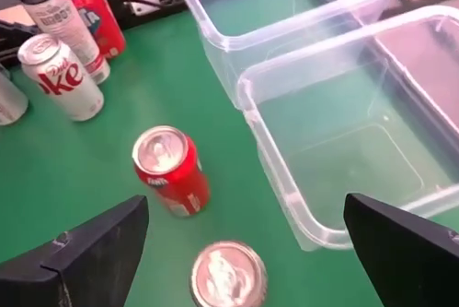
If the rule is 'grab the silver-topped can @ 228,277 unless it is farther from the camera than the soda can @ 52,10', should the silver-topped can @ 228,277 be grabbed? Yes.
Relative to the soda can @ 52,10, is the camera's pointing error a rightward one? Yes.
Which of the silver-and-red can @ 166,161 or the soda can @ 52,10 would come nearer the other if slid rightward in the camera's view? The soda can.
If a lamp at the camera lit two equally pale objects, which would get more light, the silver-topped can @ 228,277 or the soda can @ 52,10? The silver-topped can.
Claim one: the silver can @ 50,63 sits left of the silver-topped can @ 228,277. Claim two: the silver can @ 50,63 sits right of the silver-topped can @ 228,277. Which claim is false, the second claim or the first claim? The second claim.
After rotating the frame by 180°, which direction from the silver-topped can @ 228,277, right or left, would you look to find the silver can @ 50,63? Right.
